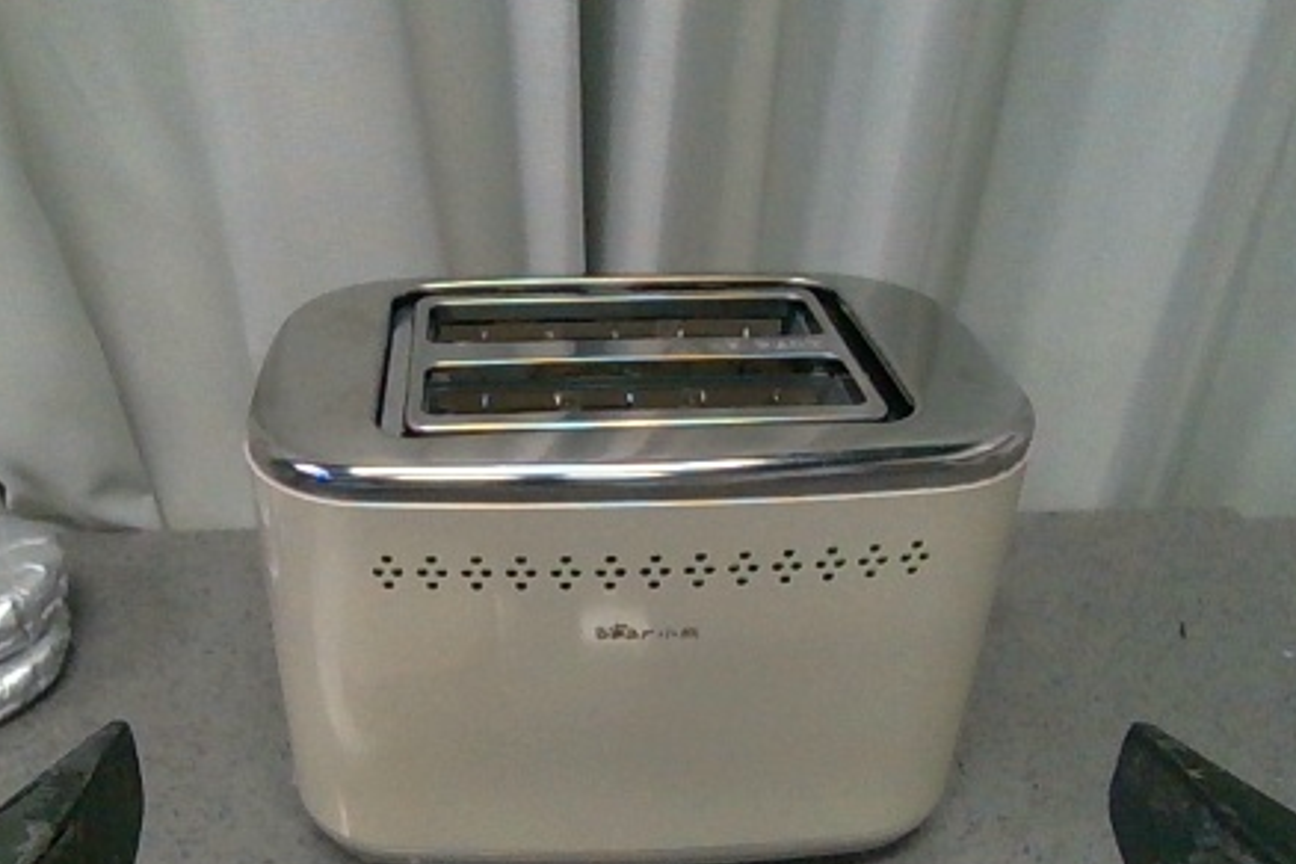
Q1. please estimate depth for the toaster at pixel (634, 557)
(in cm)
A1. 34.9cm

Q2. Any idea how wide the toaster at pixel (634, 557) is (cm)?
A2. 23.0cm

